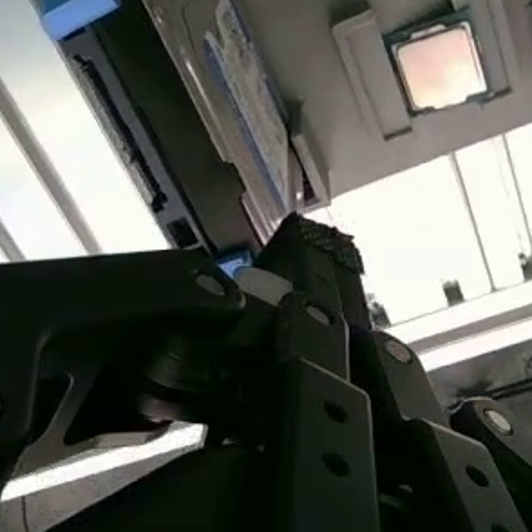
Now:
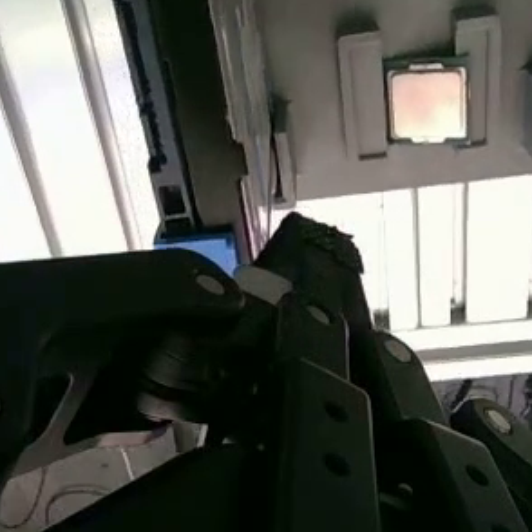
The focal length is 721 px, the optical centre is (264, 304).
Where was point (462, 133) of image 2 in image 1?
[482, 86]
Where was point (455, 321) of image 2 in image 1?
[528, 276]
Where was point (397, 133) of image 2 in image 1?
[417, 104]
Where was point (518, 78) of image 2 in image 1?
[527, 16]
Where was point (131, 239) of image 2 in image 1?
hidden
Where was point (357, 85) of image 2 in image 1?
[364, 69]
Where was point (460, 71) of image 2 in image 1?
[463, 26]
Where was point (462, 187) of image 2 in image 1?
[500, 139]
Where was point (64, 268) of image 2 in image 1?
on the gripper
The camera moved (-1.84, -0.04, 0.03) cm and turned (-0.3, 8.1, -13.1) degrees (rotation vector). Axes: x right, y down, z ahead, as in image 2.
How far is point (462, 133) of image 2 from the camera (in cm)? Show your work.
In image 1: (482, 86)
Lens distortion: small
With the camera's turn undone = (482, 86) rotated by (0.3, -8.1, 13.1) degrees = (418, 132)
Disparity in x = 418 − 462 = -44 px
Pixels from centre = 418 − 264 = 154 px
Depth = (focal length × move right − pixels from centre × move ahead) / disparity = (721 × (-1.84) − 154 × 0.03) / (-44) = (-1326.64 − 4.62) / (-44) = -1331.26 / (-44) = 30.3 cm
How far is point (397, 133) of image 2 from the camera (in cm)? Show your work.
In image 1: (417, 104)
Lens distortion: small
With the camera's turn undone = (417, 104) rotated by (0.3, -8.1, 13.1) degrees = (354, 132)
Disparity in x = 354 − 397 = -43 px
Pixels from centre = 354 − 264 = 90 px
Depth = (focal length × move right − pixels from centre × move ahead) / disparity = (721 × (-1.84) − 90 × 0.03) / (-43) = (-1326.64 − 2.7) / (-43) = -1329.34 / (-43) = 30.9 cm
